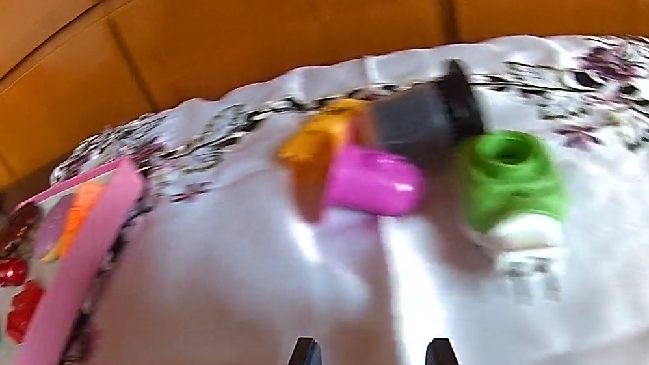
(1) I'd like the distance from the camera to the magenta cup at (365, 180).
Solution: 0.183 m, roughly.
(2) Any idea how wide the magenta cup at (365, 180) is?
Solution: I'd say 0.030 m.
